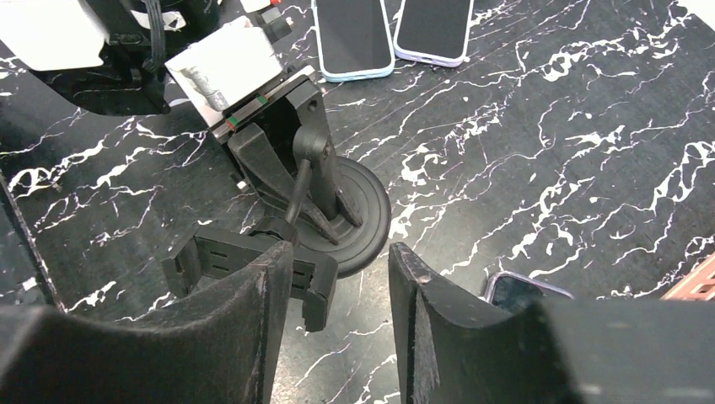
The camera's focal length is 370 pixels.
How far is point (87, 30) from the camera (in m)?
0.228
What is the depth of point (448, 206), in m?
0.339
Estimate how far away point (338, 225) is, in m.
0.313
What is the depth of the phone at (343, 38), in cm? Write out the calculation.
Physical span ≈ 7.5 cm
Edges: (317, 42), (389, 33)
Apparent span = √((389 - 317)² + (42 - 33)²) = 73 px
Depth = focal length · physical span / apparent span = 370 · 7.5 / 73 = 38.0 cm
